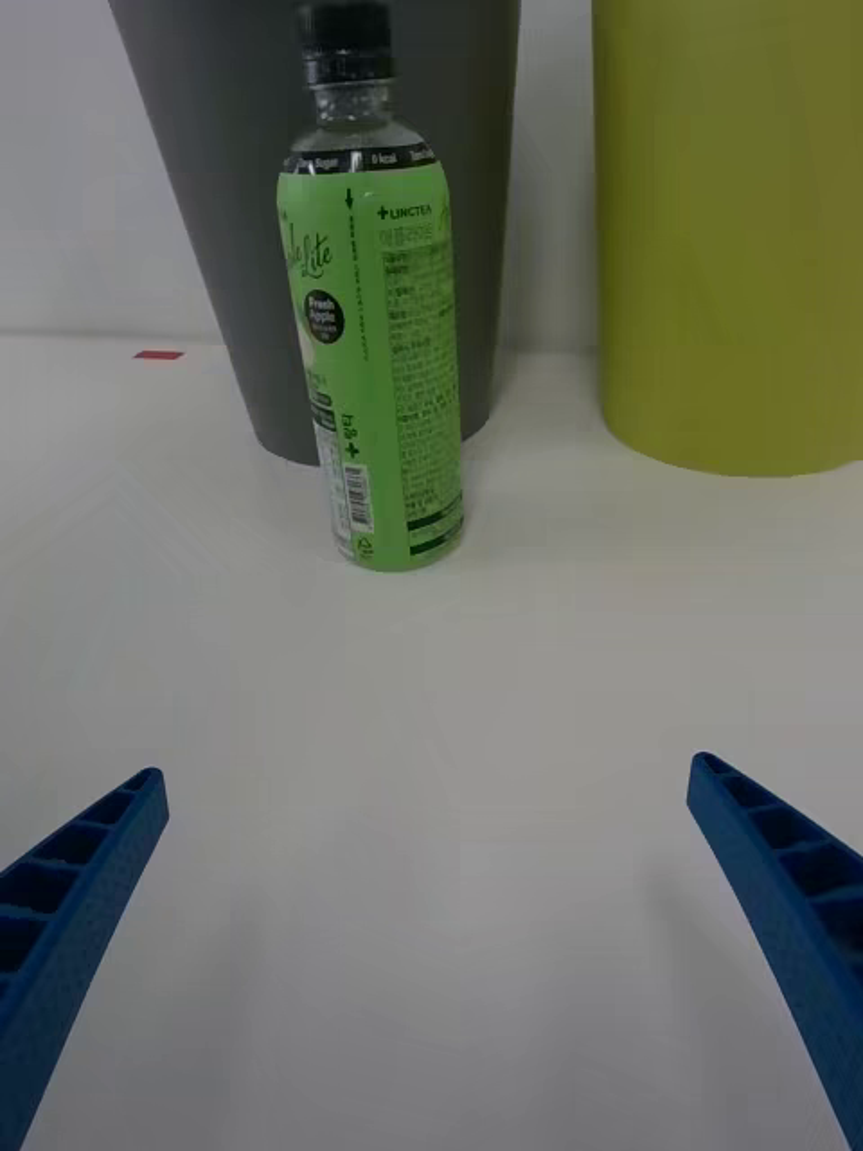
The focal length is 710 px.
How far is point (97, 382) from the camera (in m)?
0.562
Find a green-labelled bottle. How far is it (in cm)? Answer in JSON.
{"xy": [376, 342], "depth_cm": 25.8}
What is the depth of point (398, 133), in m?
0.235
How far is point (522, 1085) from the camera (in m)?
0.161
